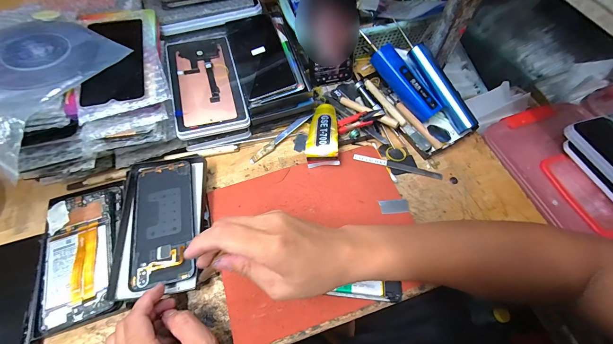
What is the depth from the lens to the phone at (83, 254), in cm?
34.2
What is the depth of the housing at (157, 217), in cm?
34.7
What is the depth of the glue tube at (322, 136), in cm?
41.3
